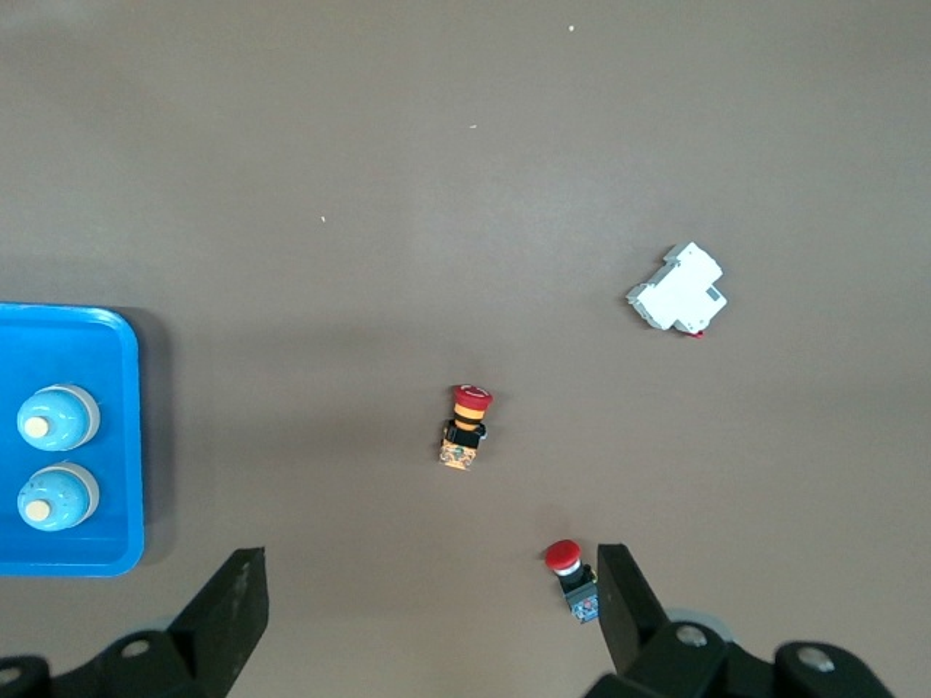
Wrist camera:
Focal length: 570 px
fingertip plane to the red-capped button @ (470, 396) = 36.9 centimeters.
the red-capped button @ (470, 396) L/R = Right.
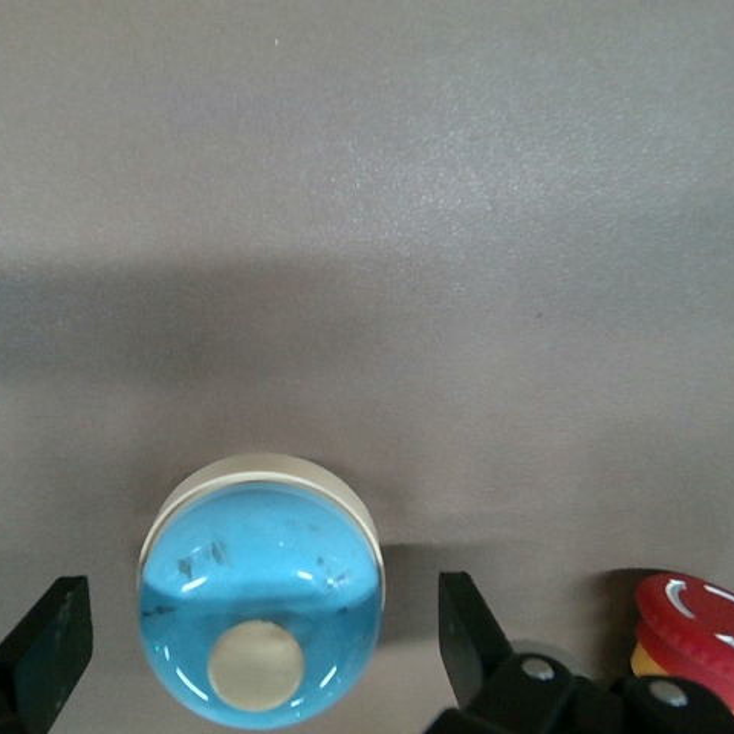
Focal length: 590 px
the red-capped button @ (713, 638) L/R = Right.
